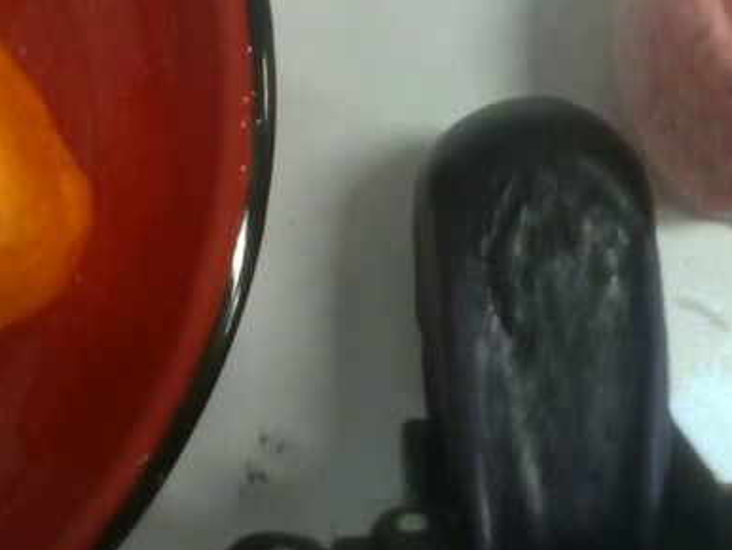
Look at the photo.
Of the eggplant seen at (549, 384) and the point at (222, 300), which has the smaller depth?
eggplant seen at (549, 384)
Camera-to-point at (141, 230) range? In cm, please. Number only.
22.0
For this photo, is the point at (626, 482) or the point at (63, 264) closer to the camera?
point at (626, 482)
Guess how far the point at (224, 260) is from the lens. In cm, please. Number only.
20.0
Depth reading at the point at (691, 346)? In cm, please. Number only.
23.5
